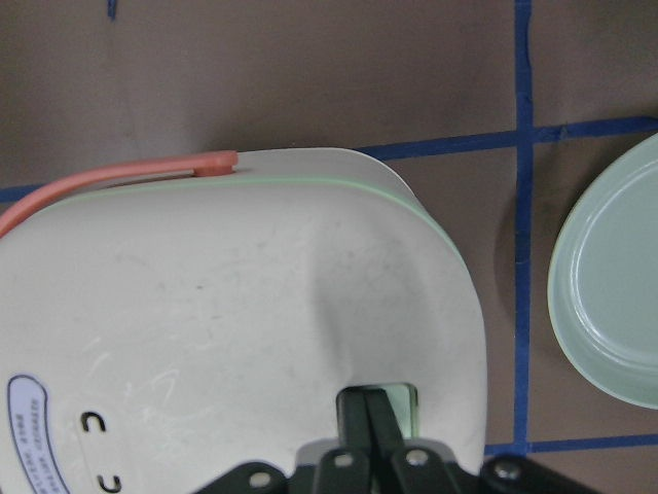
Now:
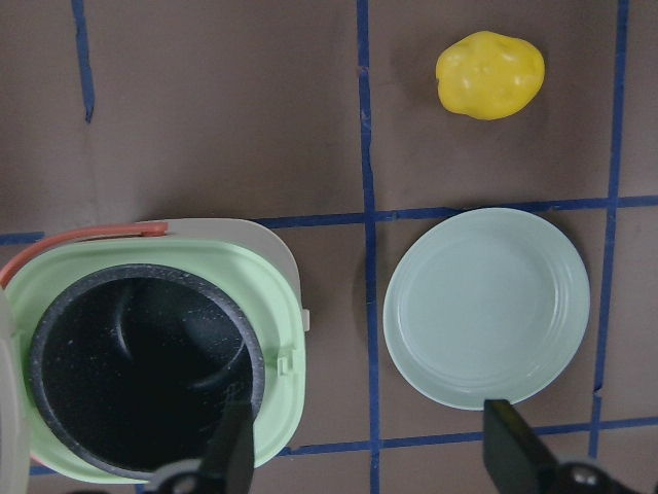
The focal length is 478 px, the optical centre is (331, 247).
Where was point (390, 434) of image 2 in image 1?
[542, 436]
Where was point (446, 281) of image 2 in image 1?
[641, 228]
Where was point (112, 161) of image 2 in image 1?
[150, 74]
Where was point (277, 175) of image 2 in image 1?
[385, 80]
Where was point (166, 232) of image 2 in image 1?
[234, 167]
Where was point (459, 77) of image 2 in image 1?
out of view
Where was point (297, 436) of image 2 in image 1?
hidden
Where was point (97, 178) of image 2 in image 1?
[132, 101]
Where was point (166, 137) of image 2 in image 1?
[222, 32]
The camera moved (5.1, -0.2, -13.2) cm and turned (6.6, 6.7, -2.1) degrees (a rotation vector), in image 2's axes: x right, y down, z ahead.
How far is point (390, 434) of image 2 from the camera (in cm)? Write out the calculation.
Same point in image 1: (542, 436)
Lens distortion: small
With the camera's turn undone = (542, 436) rotated by (-6.6, -6.7, 2.1) degrees = (480, 500)
Shift in x = 480 - 390 = 90 px
Pixels from centre = 480 - 331 = 149 px
Depth = (focal length × move right - pixels from centre × move ahead) / shift = (478 × 5.1 - 149 × (-13.2)) / 90 = (2437.8 - (-1966.8)) / 90 = 4404.6 / 90 = 48.9 cm
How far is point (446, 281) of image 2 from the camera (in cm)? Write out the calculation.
Same point in image 1: (641, 228)
Lens distortion: small
With the camera's turn undone = (641, 228) rotated by (-6.6, -6.7, 2.1) degrees = (567, 292)
Shift in x = 567 - 446 = 121 px
Pixels from centre = 567 - 331 = 236 px
Depth = (focal length × move right - pixels from centre × move ahead) / shift = (478 × 5.1 - 236 × (-13.2)) / 121 = (2437.8 - (-3115.2)) / 121 = 5553 / 121 = 45.9 cm
